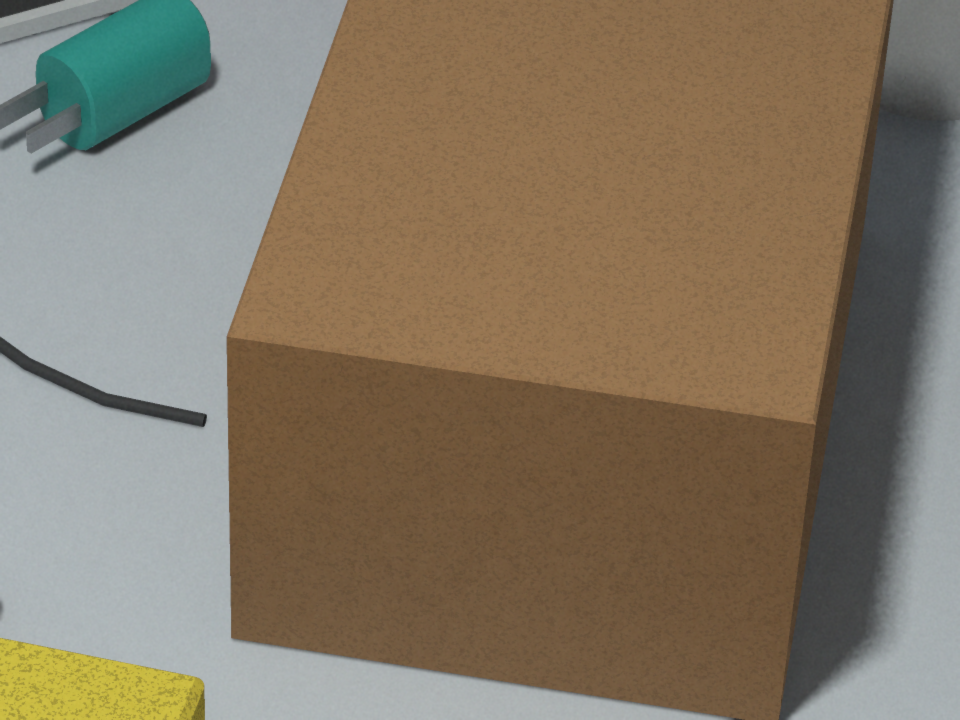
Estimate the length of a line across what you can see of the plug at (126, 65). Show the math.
Real span ≈ 4.8 cm
Endpoints: (42, 114), (204, 21)
Apparent span = sqrt((204 - 42)^2 + (114 - 21)^2) = 187 px
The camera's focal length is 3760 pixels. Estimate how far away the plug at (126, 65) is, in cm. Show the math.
Distance = focal length * real span / apparent span = 3760 * 4.8 / 187 = 96.5 cm
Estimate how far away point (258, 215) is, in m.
0.948
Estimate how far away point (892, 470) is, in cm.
88.6
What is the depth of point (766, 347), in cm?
77.9
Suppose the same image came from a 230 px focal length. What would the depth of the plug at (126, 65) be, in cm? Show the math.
Distance = focal length * real span / apparent span = 230 * 4.8 / 187 = 5.9 cm
